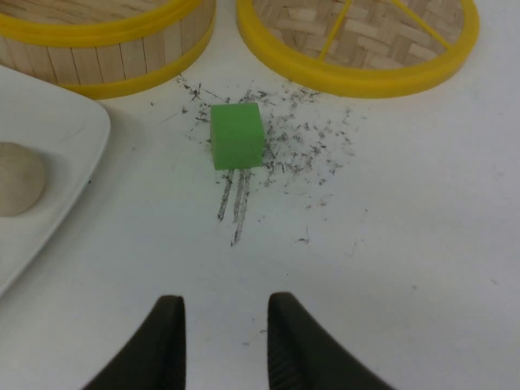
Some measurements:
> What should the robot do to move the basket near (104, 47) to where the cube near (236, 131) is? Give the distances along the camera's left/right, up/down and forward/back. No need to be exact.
97 mm right / 66 mm down / 27 mm back
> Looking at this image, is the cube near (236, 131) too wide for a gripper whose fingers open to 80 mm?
no
